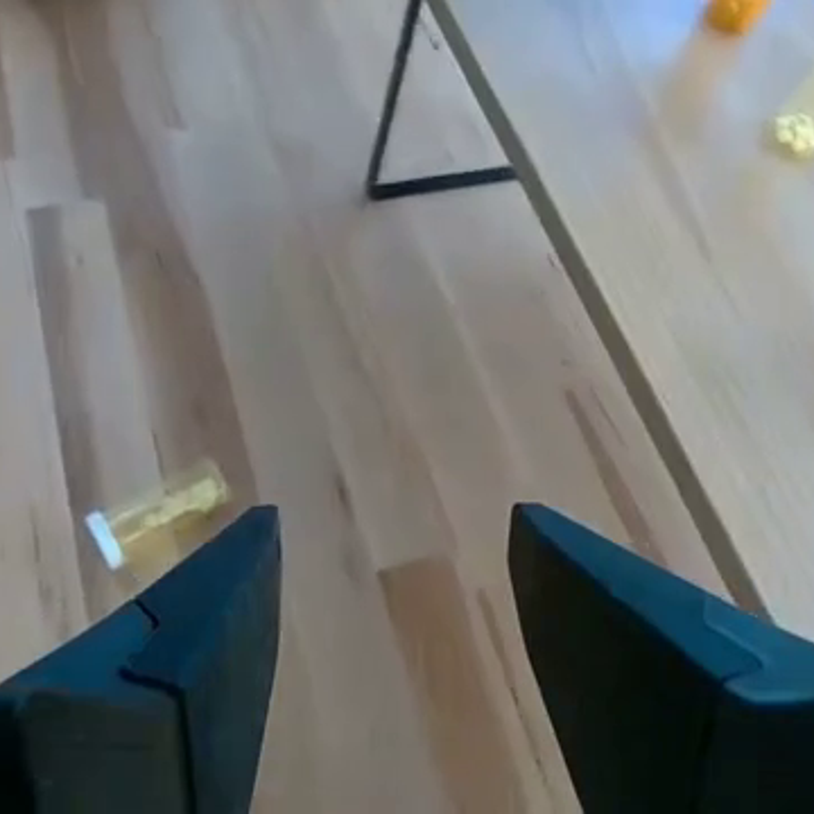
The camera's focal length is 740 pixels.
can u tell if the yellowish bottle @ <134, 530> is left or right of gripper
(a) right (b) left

b

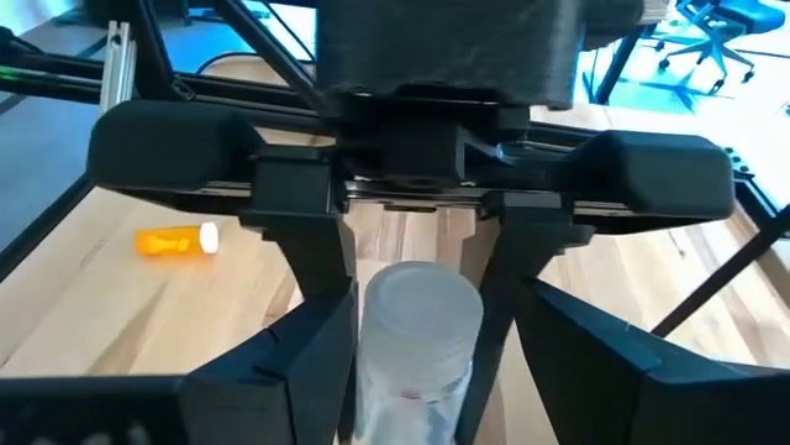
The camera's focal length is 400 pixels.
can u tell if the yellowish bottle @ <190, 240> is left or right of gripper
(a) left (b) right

a

